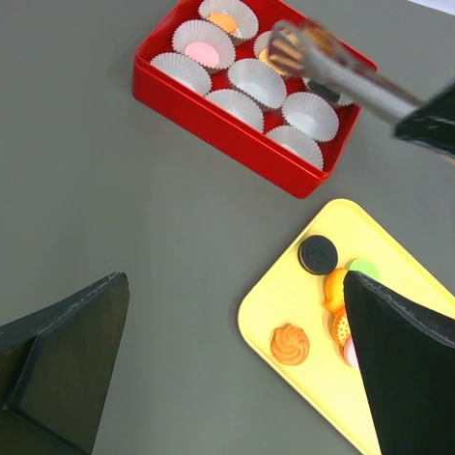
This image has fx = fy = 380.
Q1. Which is horizontally closer to the right edge of the image, the orange swirl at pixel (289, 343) or the pink cookie at pixel (201, 52)?
A1. The orange swirl.

Q2. If the picture were rotated 90 degrees to the left, would the pink cookie at pixel (201, 52) sit below or above the orange swirl?
A2. Below.

Q3. To shove the orange cookie at pixel (334, 284) toward the middle of the image, which side of it do you press on, left or right?
A3. Right.

Q4. If the photo is rotated 90 degrees clockwise, which ends up farther left: the pink cookie at pixel (201, 52) or the black cookie at pixel (317, 250)?
A4. The black cookie.

Q5. Suppose the right side of the image were blacked out. Would the orange cookie at pixel (334, 284) be hidden?
A5. Yes.

